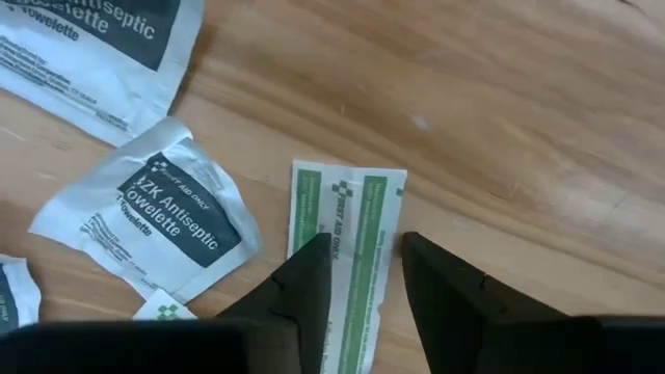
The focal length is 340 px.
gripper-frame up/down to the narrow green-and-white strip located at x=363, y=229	up 0.008 meters
